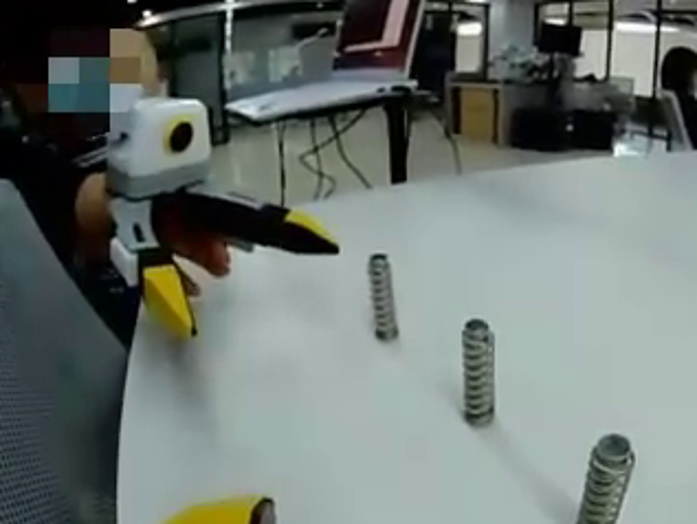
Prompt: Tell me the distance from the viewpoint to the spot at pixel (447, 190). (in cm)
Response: Roughly 68.0 cm.

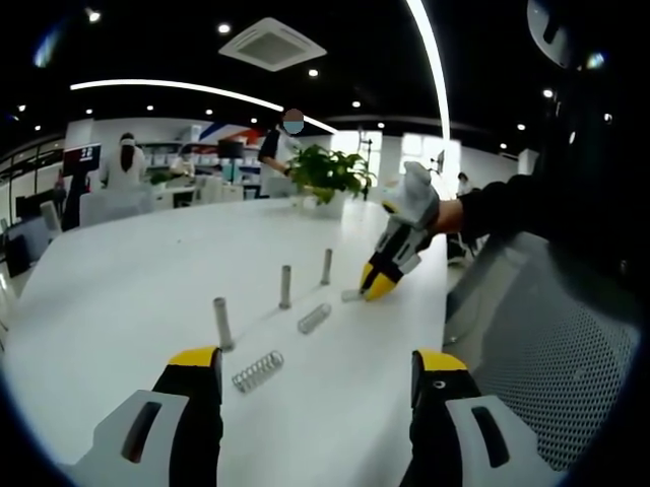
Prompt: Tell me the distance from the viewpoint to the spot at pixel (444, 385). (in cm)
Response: Roughly 6.7 cm.

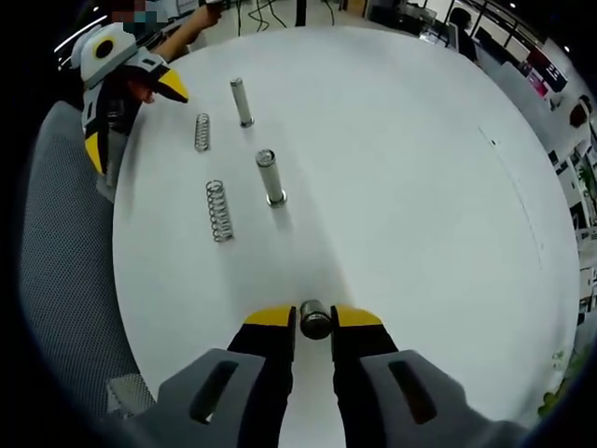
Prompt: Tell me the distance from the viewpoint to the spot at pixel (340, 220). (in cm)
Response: Roughly 15.8 cm.

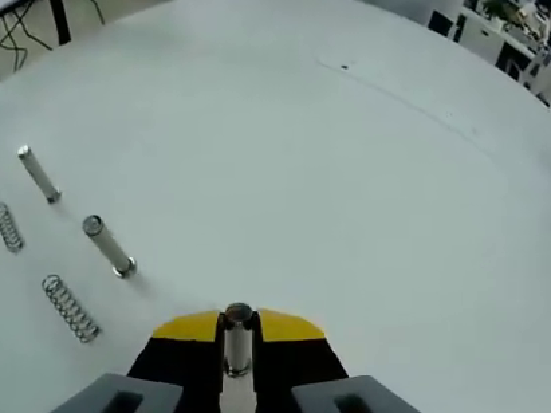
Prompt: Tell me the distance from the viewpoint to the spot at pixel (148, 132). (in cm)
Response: Roughly 25.4 cm.

